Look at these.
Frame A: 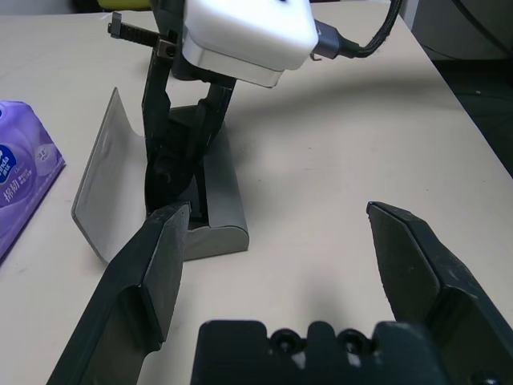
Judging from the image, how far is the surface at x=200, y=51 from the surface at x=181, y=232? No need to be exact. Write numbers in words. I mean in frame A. Six centimetres
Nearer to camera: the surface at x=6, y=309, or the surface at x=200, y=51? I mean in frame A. The surface at x=200, y=51
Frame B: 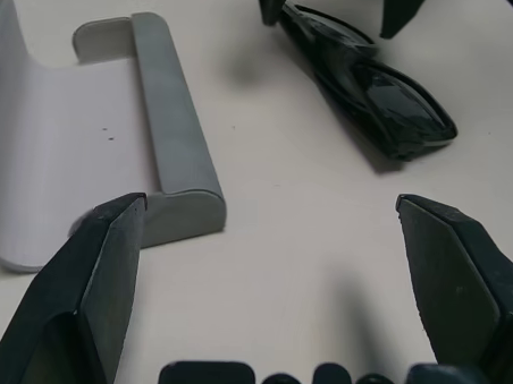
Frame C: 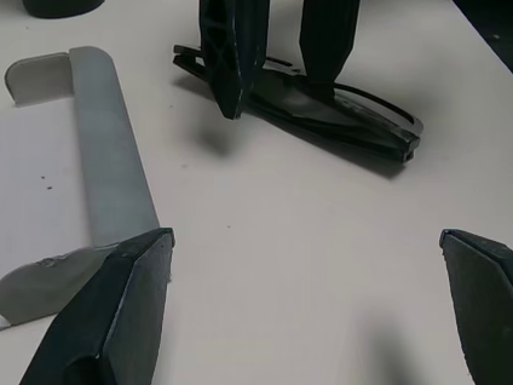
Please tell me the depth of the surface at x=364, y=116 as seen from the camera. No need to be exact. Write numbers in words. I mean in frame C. Twenty-two centimetres
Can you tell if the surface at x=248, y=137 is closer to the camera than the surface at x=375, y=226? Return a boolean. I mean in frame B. False
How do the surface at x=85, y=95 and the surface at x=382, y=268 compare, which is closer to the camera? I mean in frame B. The surface at x=382, y=268
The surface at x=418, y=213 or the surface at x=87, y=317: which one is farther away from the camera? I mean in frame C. The surface at x=418, y=213
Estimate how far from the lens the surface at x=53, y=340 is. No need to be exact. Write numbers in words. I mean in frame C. Eight centimetres
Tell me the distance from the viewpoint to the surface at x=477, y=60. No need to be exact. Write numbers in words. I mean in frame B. Twenty-five centimetres
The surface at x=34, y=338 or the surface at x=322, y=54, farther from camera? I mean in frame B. The surface at x=322, y=54
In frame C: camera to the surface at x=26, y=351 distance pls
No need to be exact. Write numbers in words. Fifteen centimetres
